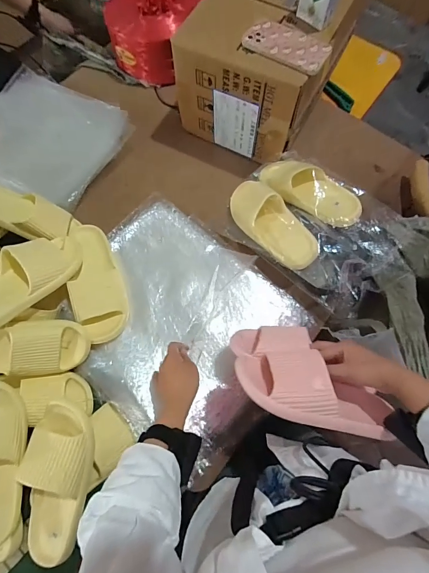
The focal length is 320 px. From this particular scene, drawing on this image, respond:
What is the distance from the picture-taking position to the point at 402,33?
170.6cm

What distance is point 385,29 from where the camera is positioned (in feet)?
5.78

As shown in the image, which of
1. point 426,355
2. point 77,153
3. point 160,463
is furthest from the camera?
point 77,153

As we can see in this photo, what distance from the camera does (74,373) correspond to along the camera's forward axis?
62.9 centimetres

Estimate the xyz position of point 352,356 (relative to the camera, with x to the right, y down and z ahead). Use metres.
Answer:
(0.201, 0.101, 0.463)

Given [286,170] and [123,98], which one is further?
[123,98]

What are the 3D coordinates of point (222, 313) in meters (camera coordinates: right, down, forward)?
(0.016, 0.055, 0.660)

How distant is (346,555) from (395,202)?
2.369 feet

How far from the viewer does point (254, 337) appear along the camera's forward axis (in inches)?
22.71

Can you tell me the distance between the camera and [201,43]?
0.60 m

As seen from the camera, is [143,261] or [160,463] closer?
[160,463]

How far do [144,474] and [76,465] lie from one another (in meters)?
0.22

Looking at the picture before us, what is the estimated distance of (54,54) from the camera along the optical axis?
1.14 meters

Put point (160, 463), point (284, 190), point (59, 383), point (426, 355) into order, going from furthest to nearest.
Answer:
point (284, 190), point (59, 383), point (426, 355), point (160, 463)

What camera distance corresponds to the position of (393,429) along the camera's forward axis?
0.44 metres

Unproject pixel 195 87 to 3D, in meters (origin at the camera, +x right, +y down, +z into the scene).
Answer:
(-0.040, -0.426, 0.680)

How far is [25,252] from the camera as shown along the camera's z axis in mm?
577

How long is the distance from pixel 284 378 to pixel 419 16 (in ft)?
7.07

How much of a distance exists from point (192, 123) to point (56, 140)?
339 mm

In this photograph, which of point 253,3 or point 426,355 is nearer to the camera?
point 426,355

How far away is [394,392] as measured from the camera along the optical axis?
42.7cm

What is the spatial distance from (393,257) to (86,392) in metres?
0.69

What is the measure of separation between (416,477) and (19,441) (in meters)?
0.56
